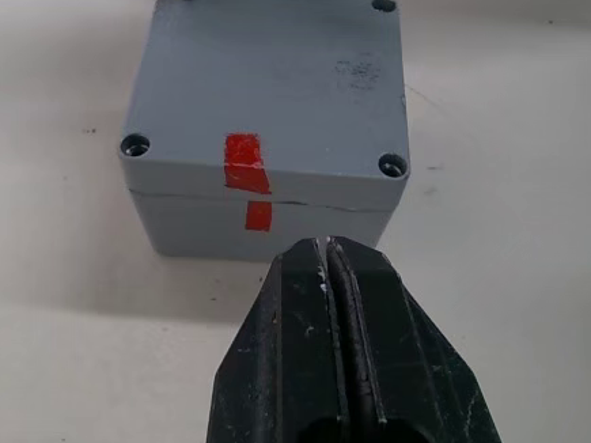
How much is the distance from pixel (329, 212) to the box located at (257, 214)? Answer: The distance is about 0.8 inches.
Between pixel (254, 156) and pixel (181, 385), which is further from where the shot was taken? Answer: Probably pixel (181, 385).
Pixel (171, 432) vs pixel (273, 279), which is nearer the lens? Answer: Pixel (273, 279), I think.
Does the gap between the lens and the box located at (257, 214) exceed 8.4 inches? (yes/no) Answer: No
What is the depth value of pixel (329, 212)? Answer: About 5.7 inches.
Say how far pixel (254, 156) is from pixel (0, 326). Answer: They're about 3.8 inches apart.
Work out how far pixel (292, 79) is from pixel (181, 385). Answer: Around 3.6 inches.
